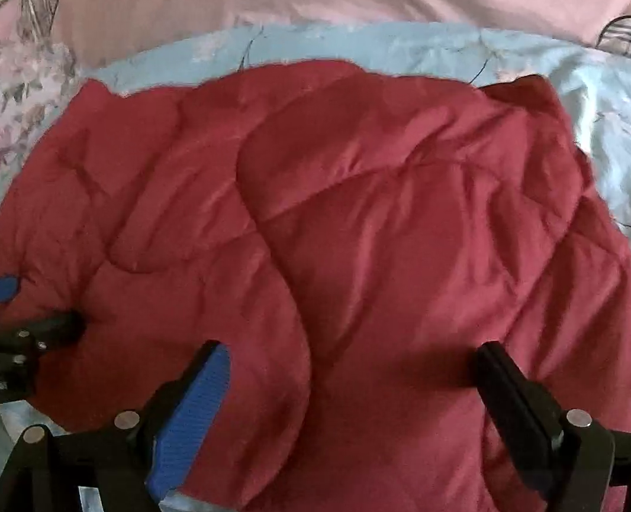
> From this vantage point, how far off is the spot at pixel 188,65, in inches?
That's 18.5 inches.
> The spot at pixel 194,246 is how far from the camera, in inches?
Looks like 6.2 inches.
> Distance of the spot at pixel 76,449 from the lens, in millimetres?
The spot at pixel 76,449 sits about 63 millimetres away.
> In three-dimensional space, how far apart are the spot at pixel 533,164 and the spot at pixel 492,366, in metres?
Looks like 0.123 metres.
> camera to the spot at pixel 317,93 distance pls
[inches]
Depth: 8.9 inches.
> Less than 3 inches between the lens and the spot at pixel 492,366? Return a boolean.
false
